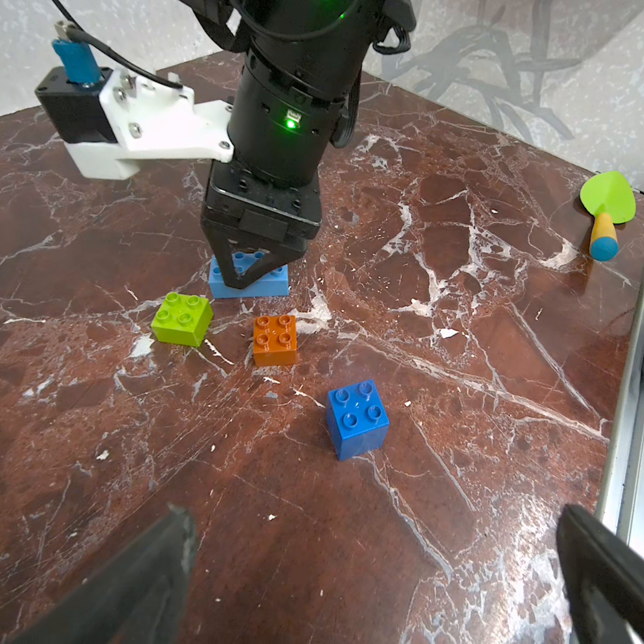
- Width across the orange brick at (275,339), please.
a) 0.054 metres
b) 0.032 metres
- b
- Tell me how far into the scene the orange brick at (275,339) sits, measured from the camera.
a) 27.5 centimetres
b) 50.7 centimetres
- a
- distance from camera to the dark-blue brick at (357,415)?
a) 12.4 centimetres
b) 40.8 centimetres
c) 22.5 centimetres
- c
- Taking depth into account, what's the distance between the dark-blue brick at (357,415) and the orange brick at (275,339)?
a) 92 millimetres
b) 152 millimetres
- a
